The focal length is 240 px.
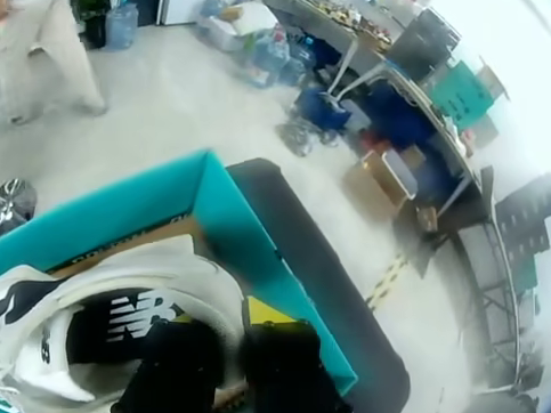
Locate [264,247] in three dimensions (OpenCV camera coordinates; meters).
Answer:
(-0.010, 0.038, 0.225)

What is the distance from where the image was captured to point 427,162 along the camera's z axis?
1729 mm

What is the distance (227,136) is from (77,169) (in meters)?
0.934

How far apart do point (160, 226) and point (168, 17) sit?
251.8cm

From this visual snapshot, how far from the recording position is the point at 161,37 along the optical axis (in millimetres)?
1672

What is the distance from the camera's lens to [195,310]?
92 mm

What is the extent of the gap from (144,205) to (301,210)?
0.279 m

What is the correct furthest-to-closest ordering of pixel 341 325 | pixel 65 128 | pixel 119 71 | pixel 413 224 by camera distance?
pixel 413 224 > pixel 119 71 > pixel 65 128 > pixel 341 325

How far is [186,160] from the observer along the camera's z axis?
21.4cm

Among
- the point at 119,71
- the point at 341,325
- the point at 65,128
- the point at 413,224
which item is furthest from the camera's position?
the point at 413,224

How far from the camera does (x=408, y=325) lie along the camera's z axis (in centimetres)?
146.7

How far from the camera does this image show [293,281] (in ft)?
0.689

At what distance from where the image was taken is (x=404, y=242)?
5.811ft

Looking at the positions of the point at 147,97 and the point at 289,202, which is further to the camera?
the point at 147,97

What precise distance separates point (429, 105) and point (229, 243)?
1930 millimetres

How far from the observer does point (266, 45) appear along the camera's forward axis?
1524mm

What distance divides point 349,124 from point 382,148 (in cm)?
36.9

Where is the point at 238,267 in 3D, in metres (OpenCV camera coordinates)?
(-0.044, 0.075, 0.289)

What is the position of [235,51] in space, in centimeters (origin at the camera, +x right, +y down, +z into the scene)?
(-31.7, -144.6, 189.8)

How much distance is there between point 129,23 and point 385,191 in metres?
2.392

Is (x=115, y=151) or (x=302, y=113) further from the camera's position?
(x=302, y=113)

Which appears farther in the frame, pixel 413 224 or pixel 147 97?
pixel 413 224

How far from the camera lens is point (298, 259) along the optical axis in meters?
0.396
